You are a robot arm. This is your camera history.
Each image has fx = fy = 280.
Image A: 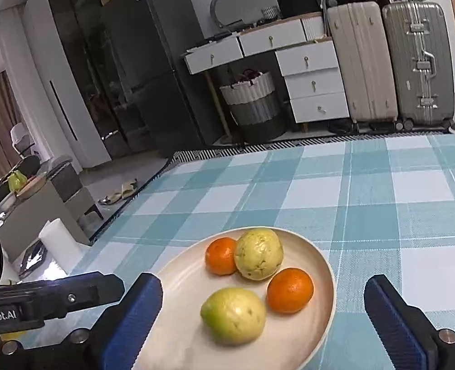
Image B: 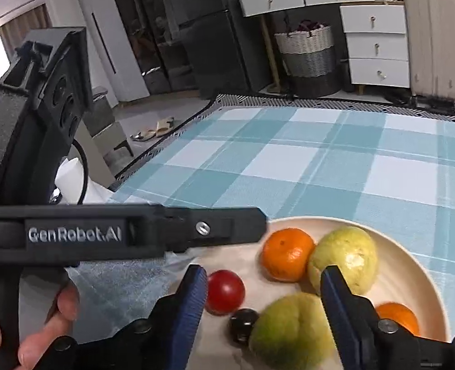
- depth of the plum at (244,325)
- approximately 0.17 metres
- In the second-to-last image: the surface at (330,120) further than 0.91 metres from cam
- yes
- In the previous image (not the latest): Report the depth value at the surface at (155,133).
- approximately 2.56 metres
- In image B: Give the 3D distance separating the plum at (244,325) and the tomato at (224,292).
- approximately 0.03 metres
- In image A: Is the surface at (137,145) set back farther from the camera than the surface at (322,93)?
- yes
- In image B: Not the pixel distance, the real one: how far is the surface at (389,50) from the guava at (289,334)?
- approximately 1.84 metres
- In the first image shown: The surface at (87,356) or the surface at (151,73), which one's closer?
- the surface at (87,356)
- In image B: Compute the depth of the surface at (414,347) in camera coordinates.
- approximately 0.06 metres
